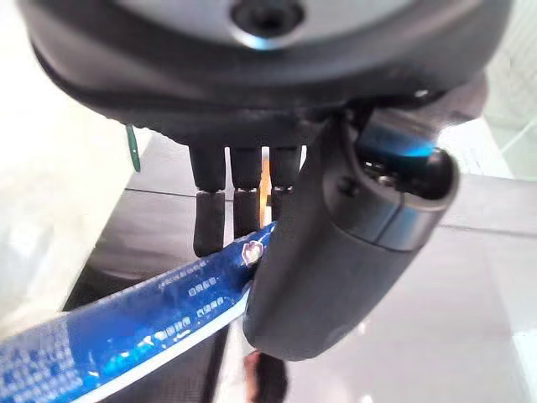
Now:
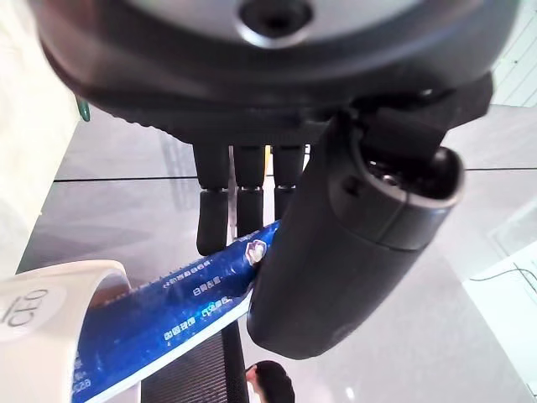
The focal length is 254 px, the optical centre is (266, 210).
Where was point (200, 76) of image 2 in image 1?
on the gripper
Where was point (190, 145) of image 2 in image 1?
on the gripper
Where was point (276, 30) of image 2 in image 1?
on the gripper
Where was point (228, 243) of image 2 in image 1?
on the gripper
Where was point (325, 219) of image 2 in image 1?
moved
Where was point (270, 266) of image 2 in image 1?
on the gripper
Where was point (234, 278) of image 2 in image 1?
on the gripper
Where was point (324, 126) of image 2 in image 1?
on the gripper
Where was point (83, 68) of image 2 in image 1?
on the gripper
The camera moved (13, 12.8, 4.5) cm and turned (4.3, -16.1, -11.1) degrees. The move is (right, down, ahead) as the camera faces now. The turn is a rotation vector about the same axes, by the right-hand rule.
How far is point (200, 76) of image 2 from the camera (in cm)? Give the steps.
In image 1: it moves with the camera, so can't triangulate
Depth ~ 4.5 cm
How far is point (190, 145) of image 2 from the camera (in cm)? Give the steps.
In image 1: it moves with the camera, so can't triangulate
Depth ~ 5.4 cm
